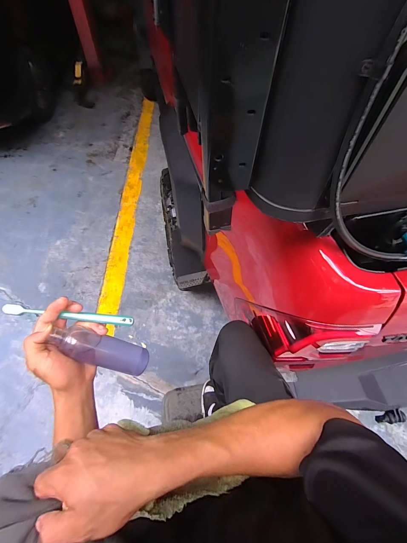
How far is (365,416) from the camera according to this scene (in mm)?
1505

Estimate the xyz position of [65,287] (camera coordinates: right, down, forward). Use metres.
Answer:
(-1.090, 0.123, 2.032)

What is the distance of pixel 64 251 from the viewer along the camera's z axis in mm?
2222

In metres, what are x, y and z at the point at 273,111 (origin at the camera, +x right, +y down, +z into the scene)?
(0.094, -0.213, 0.341)

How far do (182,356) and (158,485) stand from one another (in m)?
1.532

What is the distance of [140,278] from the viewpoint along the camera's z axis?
2.072 meters

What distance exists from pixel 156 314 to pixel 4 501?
63.67 inches

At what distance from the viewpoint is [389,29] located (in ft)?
0.782

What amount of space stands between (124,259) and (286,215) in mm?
1917

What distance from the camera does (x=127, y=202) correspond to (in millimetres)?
2483

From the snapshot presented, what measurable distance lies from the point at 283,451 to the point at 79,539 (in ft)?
0.692

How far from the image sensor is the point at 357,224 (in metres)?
0.477

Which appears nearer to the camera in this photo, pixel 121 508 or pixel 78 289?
pixel 121 508

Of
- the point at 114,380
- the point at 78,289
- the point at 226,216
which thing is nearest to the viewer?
the point at 226,216

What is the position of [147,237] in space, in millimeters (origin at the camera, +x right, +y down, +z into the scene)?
(-501, -309, 2313)

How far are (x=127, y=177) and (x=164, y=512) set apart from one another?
9.105 feet

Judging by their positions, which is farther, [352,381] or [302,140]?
[352,381]

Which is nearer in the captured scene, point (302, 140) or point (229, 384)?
point (302, 140)

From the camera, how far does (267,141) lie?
0.375m

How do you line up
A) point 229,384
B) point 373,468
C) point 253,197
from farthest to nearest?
point 229,384
point 253,197
point 373,468

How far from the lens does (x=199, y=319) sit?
1866 millimetres

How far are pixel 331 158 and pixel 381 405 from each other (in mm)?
1044

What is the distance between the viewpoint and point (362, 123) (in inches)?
11.78
